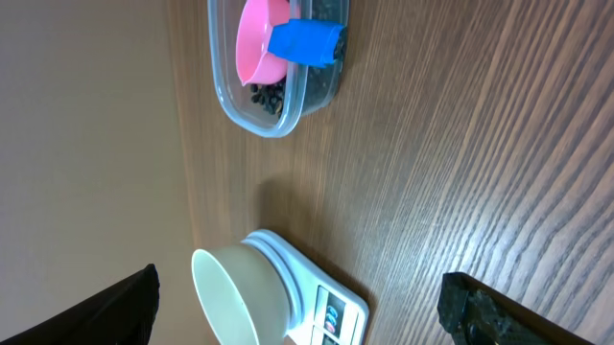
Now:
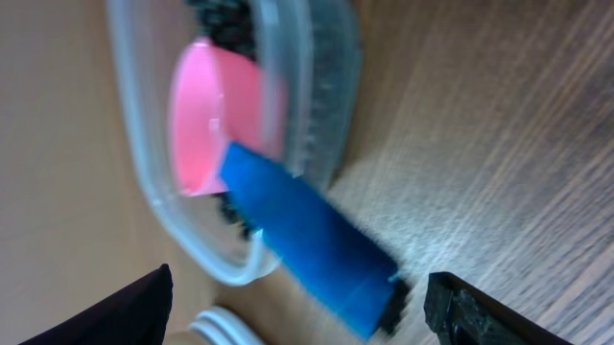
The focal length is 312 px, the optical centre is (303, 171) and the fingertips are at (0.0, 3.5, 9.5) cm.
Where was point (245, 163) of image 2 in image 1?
[284, 28]
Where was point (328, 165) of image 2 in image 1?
[333, 65]
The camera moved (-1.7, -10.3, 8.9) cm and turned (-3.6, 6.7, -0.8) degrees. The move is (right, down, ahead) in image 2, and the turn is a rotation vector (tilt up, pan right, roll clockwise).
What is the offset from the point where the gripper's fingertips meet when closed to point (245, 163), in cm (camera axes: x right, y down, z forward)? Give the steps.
In image 1: (284, 28)
Lens distortion: small
Corrected for the turn = (284, 28) rotated by (3.6, -6.7, 0.8) degrees = (248, 1)
Parallax in y = 1 - 163 = -162 px
Pixels from centre = 1 - 171 = -170 px
Depth = (focal length * move down - pixels from centre * move ahead) / parallax = (312 * (-10.3) - (-170) * 8.9) / (-162) = (-3213.6 - (-1513)) / (-162) = -1700.6 / (-162) = 10.5 cm
Right of the camera = (x - centre x) * depth / focal length = (245 - 303) * 10.5 / 312 = -2.0 cm
Down from the camera = (y - centre y) * depth / focal length = (163 - 171) * 10.5 / 312 = -0.3 cm
From the fingertips = (right, down, depth) - fingertips = (-2.0, -0.3, 10.5) - (0.0, 3.5, 9.5) = (-2.0, -3.8, 1.0) cm
Is that point where the fingertips would close? no
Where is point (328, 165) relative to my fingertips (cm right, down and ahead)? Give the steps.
In image 1: (333, 65)
Lens distortion: small
Corrected for the turn = (333, 65) rotated by (3.6, -6.7, 0.8) degrees = (298, 43)
Parallax in y = 43 - 165 = -122 px
Pixels from centre = 43 - 171 = -128 px
Depth = (focal length * move down - pixels from centre * move ahead) / parallax = (312 * (-10.3) - (-128) * 8.9) / (-122) = (-3213.6 - (-1139.2)) / (-122) = -2074.4 / (-122) = 17.0 cm
Right of the camera = (x - centre x) * depth / focal length = (328 - 303) * 17.0 / 312 = 1.4 cm
Down from the camera = (y - centre y) * depth / focal length = (165 - 171) * 17.0 / 312 = -0.3 cm
From the fingertips = (right, down, depth) - fingertips = (1.4, -0.3, 17.0) - (0.0, 3.5, 9.5) = (1.4, -3.8, 7.5) cm
Is that point where the fingertips would close? no
